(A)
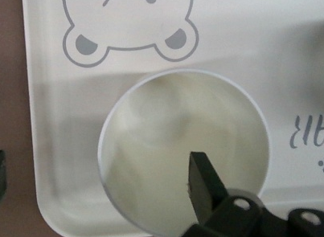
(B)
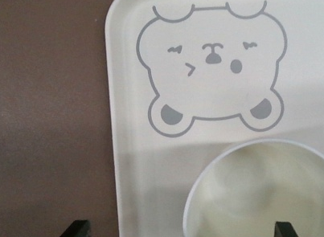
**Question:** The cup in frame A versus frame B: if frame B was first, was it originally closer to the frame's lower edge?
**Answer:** Yes.

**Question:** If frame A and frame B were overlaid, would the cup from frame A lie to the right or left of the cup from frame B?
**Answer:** Left.

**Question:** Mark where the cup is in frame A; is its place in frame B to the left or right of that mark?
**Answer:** Right.

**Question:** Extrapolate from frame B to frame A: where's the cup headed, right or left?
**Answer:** Left.

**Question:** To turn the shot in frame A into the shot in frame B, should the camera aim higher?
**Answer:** Yes.

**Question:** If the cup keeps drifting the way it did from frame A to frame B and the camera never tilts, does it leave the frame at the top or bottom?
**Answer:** Bottom.

